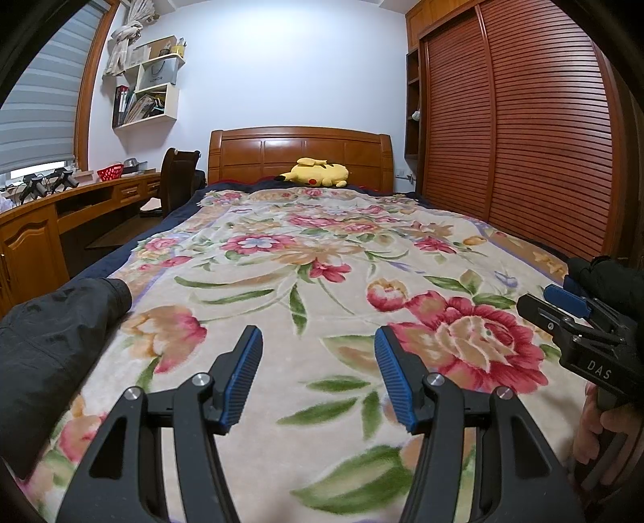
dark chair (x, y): (x=177, y=177)
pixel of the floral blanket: (x=322, y=250)
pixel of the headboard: (x=300, y=155)
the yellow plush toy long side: 0.4 meters
